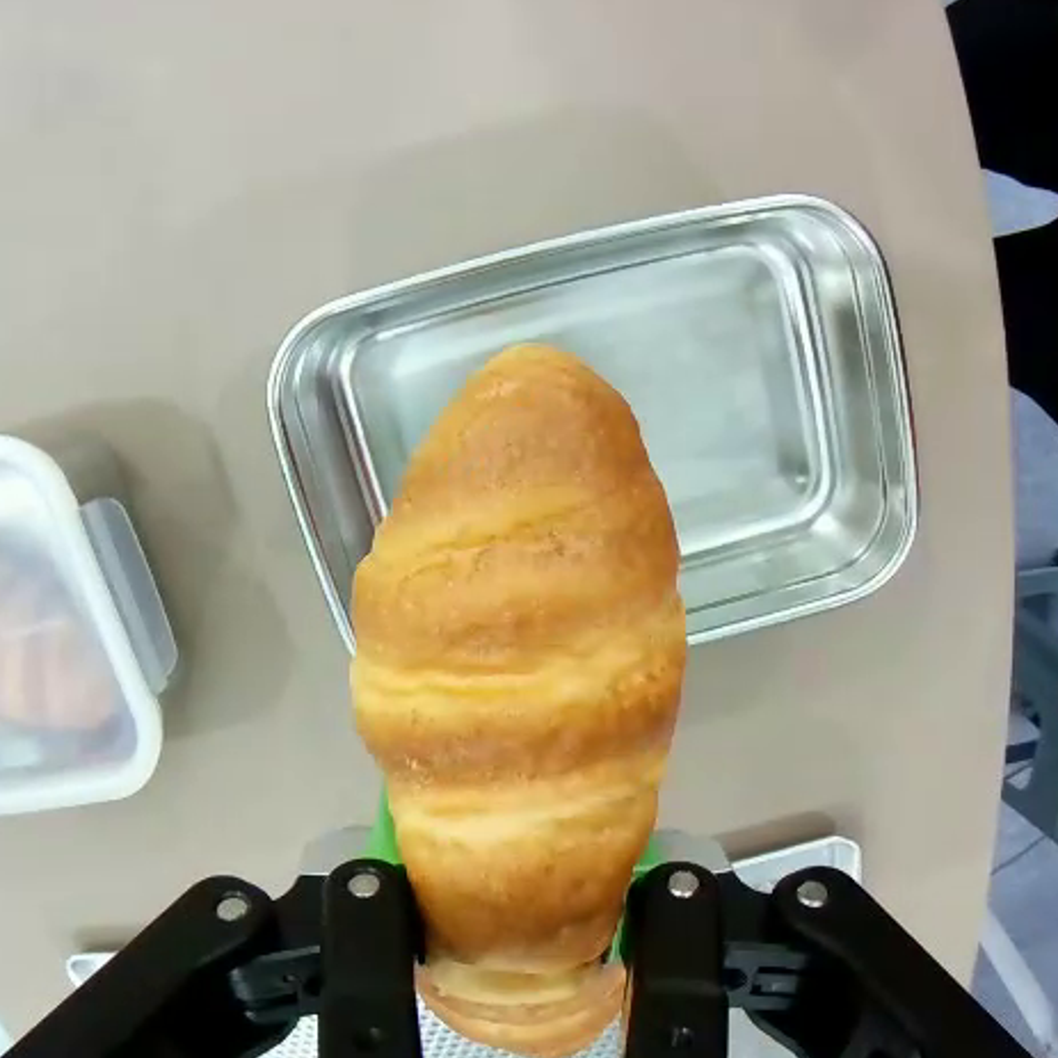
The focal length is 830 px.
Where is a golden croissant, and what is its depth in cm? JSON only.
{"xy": [524, 675], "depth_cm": 10.2}
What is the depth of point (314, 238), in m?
0.265
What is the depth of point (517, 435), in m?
0.103
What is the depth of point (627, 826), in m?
0.105
